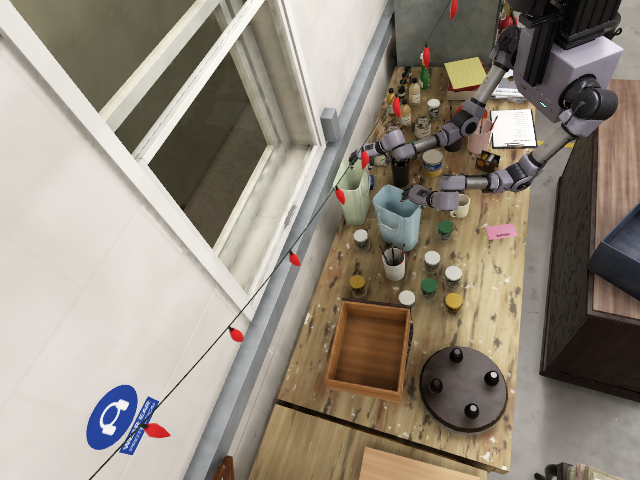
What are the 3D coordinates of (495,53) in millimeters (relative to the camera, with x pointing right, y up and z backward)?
(691, 734, -1593)

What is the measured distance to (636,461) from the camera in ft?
6.664

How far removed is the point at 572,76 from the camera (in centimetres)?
129.7

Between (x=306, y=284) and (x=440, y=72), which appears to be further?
(x=440, y=72)

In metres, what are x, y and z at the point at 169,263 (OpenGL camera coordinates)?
(-0.403, -0.063, -1.083)

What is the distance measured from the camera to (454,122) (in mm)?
1730

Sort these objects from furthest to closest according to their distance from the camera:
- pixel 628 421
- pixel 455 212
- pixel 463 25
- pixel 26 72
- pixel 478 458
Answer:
1. pixel 463 25
2. pixel 628 421
3. pixel 455 212
4. pixel 478 458
5. pixel 26 72

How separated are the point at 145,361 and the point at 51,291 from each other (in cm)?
35.5

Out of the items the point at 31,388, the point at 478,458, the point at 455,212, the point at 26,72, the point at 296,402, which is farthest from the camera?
the point at 455,212

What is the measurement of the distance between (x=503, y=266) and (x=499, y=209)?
326 mm

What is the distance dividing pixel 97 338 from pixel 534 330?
243.1 centimetres

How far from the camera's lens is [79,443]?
89.6 cm

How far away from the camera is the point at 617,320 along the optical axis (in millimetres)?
1591

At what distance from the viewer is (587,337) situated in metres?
1.798

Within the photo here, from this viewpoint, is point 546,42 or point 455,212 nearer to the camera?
point 546,42

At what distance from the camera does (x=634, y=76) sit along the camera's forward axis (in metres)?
3.503

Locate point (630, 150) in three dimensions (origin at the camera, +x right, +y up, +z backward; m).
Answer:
(1.538, 0.443, -2.005)

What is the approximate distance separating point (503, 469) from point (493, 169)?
4.521 ft

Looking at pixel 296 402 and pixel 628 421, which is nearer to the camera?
pixel 296 402

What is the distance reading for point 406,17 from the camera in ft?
8.308

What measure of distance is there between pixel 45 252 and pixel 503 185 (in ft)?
4.749

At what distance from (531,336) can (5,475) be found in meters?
2.546

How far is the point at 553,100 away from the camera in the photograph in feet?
4.640
